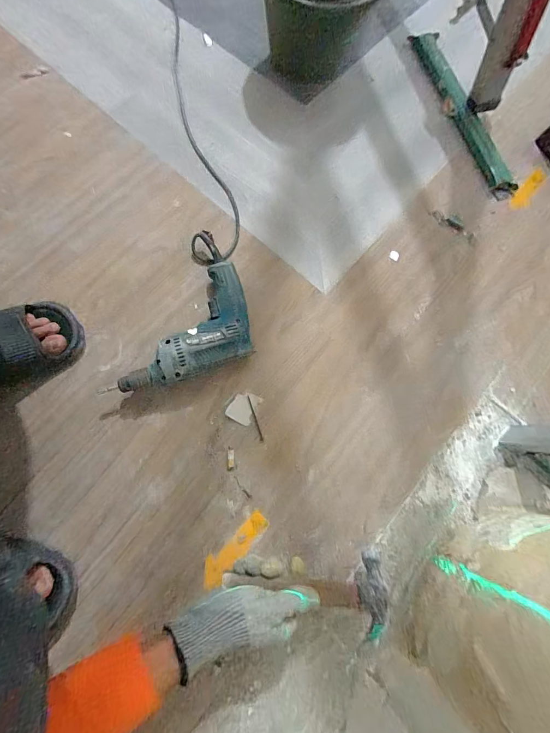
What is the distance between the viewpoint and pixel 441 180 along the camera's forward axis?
0.674m

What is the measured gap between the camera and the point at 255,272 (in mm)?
595

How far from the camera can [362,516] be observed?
1.805ft

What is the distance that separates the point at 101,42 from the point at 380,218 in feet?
2.443

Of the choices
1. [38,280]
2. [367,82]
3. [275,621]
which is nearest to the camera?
[275,621]

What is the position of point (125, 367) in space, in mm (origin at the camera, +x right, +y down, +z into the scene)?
(-250, -2, 546)

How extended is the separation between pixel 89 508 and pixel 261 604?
0.281m

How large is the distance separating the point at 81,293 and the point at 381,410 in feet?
1.785

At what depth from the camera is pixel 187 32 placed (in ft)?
2.242

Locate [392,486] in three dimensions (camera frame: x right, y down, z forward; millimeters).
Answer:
(176, 179, 562)

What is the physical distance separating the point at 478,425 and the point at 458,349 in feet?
0.419

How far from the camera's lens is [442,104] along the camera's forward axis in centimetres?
69.8

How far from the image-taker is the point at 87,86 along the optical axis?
2.160 feet

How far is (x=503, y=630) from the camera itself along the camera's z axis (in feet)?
1.264

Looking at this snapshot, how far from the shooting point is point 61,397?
1.702 feet

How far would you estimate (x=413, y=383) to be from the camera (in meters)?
0.590

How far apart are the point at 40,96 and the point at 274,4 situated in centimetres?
51.3

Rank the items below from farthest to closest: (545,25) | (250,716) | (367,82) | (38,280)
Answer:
(545,25) > (367,82) > (38,280) > (250,716)

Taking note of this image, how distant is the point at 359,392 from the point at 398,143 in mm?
524

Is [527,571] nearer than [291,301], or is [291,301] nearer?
[527,571]

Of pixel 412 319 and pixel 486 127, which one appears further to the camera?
pixel 486 127

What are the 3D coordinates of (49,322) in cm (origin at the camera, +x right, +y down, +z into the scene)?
(-36.8, -7.3, 51.5)

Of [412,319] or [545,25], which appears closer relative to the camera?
[412,319]
